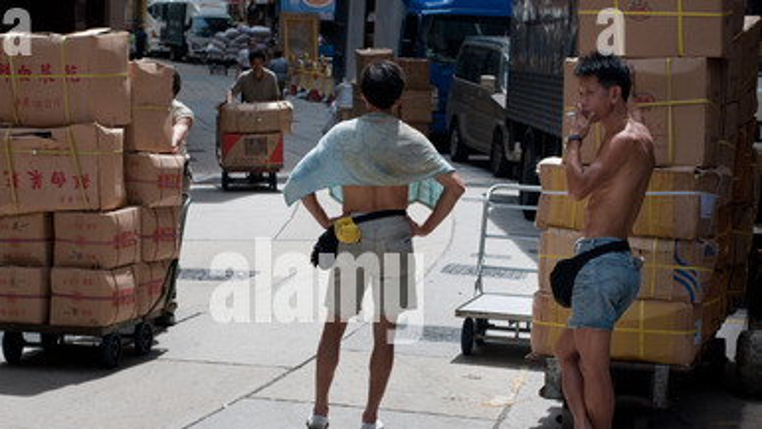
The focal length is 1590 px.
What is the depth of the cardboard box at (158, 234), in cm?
1027.3
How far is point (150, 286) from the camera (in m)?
10.30
